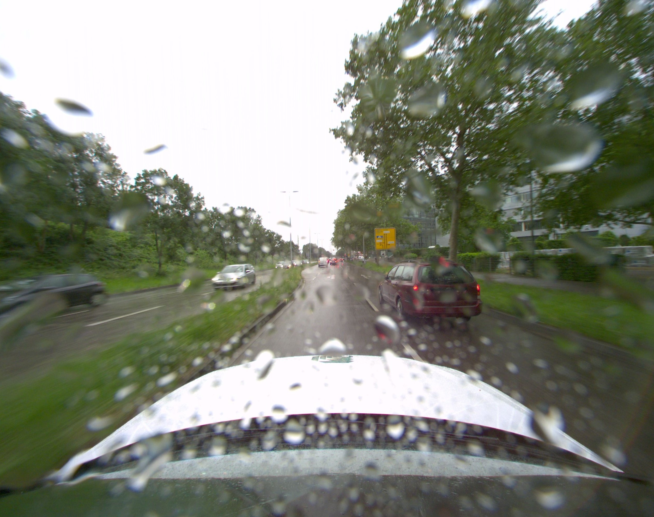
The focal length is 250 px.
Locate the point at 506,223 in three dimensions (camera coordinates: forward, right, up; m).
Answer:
(35.11, 25.09, 4.78)

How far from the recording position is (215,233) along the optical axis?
38424mm

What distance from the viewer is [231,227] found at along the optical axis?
3706cm

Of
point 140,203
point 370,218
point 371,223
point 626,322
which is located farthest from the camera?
point 371,223

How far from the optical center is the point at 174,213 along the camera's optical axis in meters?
24.4

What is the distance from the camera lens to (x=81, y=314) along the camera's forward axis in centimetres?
906

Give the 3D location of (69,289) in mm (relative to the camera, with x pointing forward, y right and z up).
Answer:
(9800, -9884, -1162)

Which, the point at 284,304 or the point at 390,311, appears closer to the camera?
the point at 390,311

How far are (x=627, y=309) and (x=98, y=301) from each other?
17.5 m

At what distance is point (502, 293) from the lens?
8.70 m

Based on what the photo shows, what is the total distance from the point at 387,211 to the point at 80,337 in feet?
116

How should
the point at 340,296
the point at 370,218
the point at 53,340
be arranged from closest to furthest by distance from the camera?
1. the point at 53,340
2. the point at 340,296
3. the point at 370,218

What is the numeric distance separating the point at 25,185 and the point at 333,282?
1534 centimetres

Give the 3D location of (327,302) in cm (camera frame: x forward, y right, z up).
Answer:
(921, 3, -157)

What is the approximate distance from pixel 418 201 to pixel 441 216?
12.2 feet

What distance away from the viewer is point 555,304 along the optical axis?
6.52 m

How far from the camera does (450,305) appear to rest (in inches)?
195

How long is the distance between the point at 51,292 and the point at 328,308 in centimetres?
1013

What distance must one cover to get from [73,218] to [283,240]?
46.5 m

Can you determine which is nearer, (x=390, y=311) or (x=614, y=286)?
(x=390, y=311)

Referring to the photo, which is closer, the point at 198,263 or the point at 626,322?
the point at 626,322

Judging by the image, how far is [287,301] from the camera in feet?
30.3

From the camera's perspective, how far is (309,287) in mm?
13980
